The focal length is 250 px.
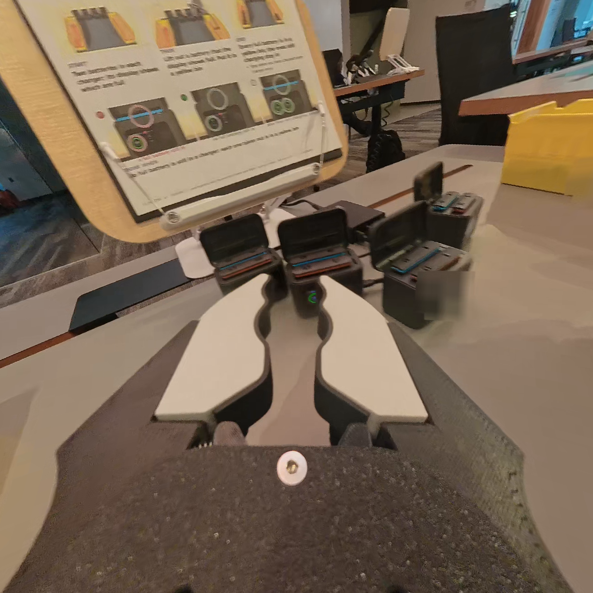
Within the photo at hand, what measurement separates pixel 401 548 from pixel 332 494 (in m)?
0.012

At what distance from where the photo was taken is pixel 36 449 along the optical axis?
0.206m

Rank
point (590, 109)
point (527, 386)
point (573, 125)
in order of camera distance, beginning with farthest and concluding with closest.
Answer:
point (590, 109) > point (573, 125) > point (527, 386)

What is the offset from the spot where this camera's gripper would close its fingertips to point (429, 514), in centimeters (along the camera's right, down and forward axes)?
(2.4, 4.7, -10.0)

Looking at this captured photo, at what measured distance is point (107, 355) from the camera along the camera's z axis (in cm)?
27.8

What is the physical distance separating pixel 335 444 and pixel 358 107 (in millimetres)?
2172

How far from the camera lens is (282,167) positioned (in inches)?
12.77

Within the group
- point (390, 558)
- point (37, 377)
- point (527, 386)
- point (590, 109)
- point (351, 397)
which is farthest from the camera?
point (590, 109)

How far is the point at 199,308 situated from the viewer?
316 millimetres

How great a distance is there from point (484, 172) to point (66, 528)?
0.682 meters

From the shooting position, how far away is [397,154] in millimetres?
2265

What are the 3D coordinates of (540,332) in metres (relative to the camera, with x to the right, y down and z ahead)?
(0.207, 0.030, 0.211)

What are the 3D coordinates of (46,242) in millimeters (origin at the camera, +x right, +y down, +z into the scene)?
(-2906, -627, 2895)

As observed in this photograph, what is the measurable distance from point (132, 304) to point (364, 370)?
372mm

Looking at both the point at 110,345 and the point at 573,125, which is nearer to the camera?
the point at 110,345

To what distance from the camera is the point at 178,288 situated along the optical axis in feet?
1.209

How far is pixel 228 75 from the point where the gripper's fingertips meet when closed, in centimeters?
30.2

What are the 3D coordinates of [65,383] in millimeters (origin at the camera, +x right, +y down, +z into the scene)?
(-238, 90, 257)

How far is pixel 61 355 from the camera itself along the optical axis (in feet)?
0.957

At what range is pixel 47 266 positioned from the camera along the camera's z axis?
232.5cm

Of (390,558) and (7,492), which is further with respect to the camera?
(7,492)

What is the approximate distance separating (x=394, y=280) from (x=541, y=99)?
66.4 cm

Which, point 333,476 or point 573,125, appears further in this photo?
point 573,125

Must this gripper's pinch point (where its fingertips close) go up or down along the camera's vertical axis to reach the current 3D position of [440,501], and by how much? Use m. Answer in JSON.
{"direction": "down", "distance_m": 0.046}

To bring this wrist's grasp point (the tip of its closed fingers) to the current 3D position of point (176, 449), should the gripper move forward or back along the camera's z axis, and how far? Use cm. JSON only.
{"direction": "back", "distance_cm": 8.8}

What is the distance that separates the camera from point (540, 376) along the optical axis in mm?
183

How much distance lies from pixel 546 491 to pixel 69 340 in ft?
1.507
